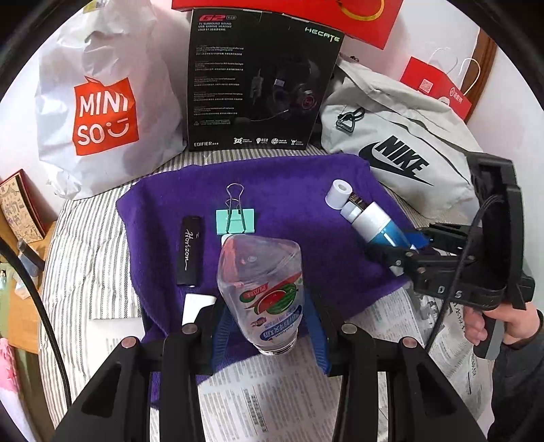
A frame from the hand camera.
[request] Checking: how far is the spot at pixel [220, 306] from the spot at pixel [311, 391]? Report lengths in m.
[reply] 0.137
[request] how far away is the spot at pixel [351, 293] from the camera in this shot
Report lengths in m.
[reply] 0.209
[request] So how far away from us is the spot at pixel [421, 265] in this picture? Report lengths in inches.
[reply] 5.3
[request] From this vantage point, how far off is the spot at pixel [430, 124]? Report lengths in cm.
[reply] 24.6
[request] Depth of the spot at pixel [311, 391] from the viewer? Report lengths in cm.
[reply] 15.1
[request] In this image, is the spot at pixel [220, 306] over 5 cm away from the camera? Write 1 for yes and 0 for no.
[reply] 1
